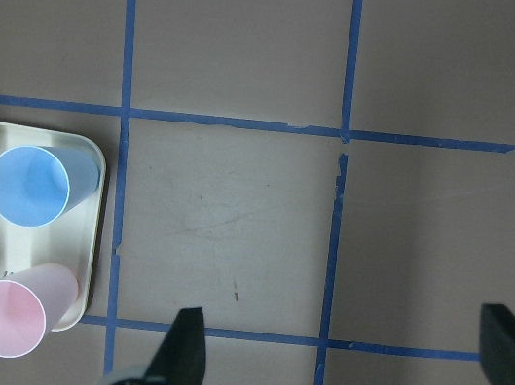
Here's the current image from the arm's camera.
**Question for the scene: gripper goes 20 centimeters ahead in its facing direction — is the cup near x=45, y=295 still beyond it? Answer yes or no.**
yes

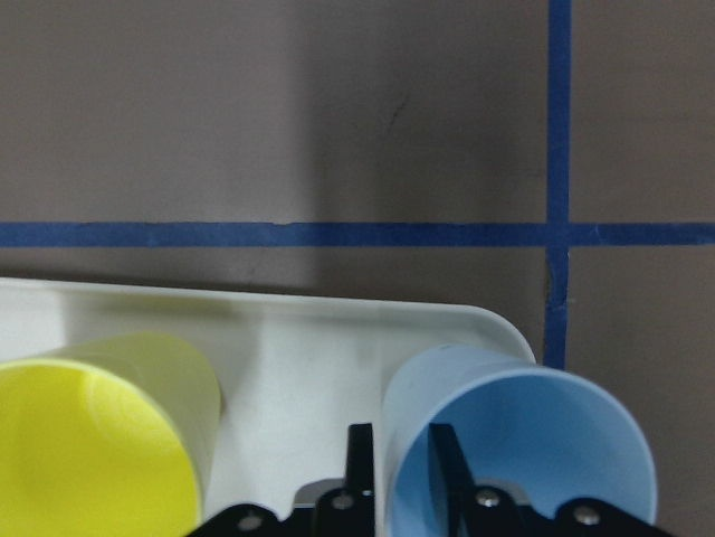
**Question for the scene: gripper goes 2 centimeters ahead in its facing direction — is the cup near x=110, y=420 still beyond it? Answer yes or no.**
yes

